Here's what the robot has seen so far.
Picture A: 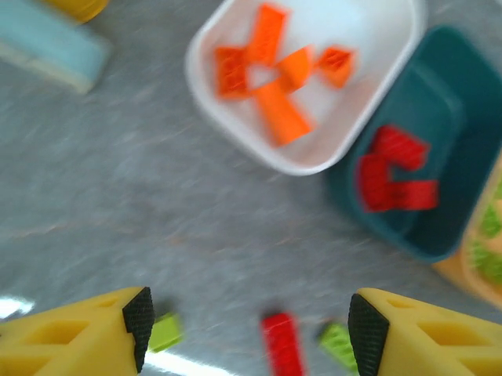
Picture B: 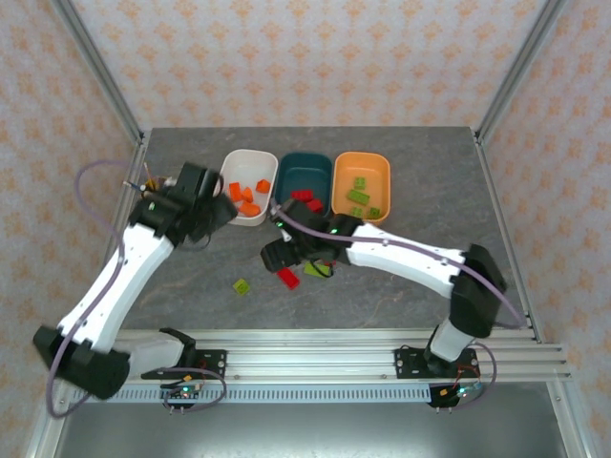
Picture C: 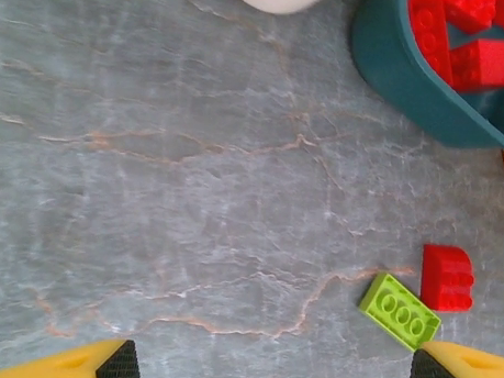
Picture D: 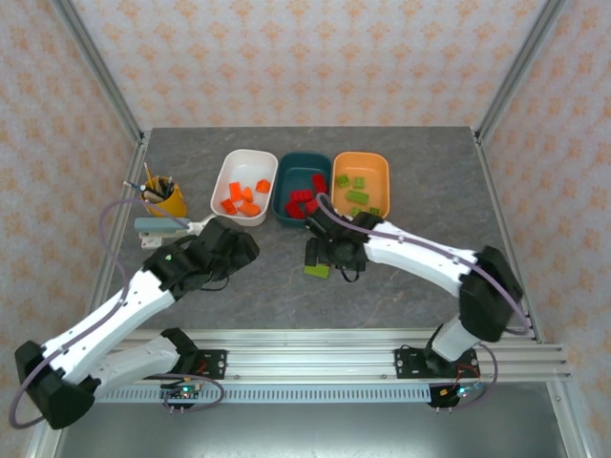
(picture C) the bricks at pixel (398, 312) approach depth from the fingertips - 17 cm
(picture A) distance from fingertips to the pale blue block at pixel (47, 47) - 24 cm
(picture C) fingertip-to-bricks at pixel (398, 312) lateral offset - right by 9 cm
